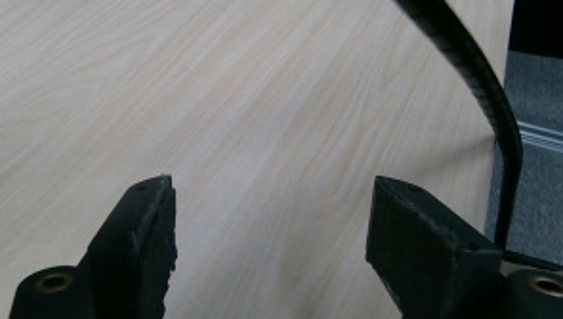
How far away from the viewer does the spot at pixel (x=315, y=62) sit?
28.8cm
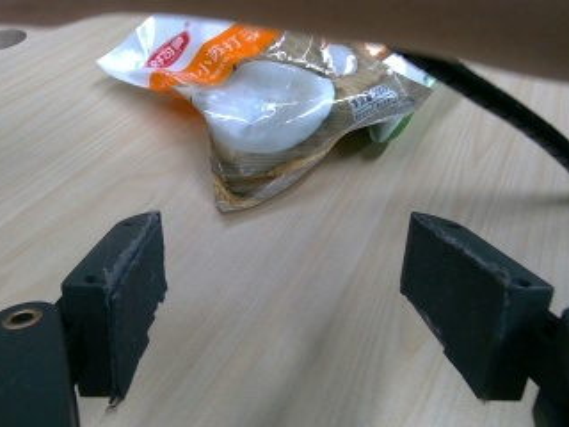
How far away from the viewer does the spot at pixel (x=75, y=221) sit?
21.6cm
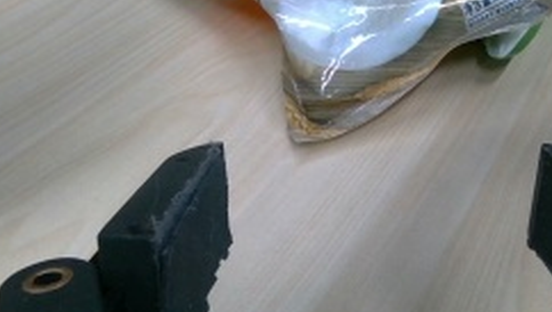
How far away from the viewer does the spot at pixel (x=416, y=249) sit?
19.0cm
